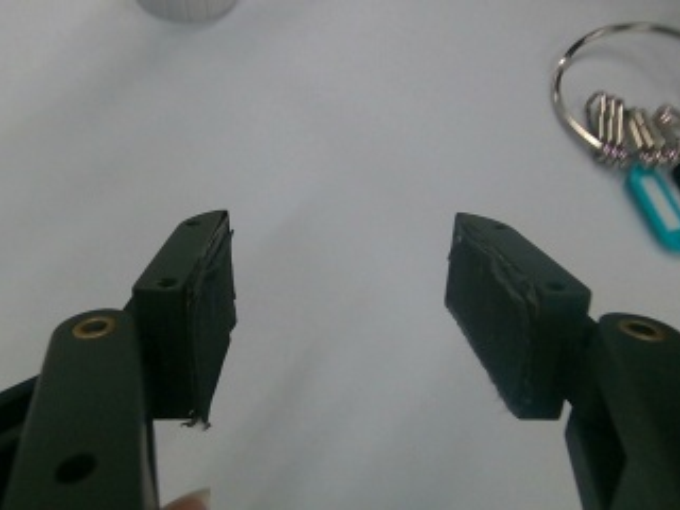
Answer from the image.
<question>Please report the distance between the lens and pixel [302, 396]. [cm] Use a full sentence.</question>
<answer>Pixel [302, 396] has a depth from the camera of 17.5 centimeters.</answer>
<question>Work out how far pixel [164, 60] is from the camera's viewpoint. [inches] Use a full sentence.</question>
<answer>The depth of pixel [164, 60] is 8.9 inches.</answer>
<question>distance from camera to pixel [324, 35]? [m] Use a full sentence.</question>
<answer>The estimated depth of pixel [324, 35] from the camera is 0.246 meters.</answer>
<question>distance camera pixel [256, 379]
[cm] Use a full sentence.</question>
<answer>Along the camera's viewing axis, pixel [256, 379] is 17.5 centimeters out.</answer>
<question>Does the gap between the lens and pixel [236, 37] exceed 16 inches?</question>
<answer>no</answer>
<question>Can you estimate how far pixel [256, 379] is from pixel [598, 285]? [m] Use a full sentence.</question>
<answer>The vector from pixel [598, 285] to pixel [256, 379] has a length of 0.157 meters.</answer>
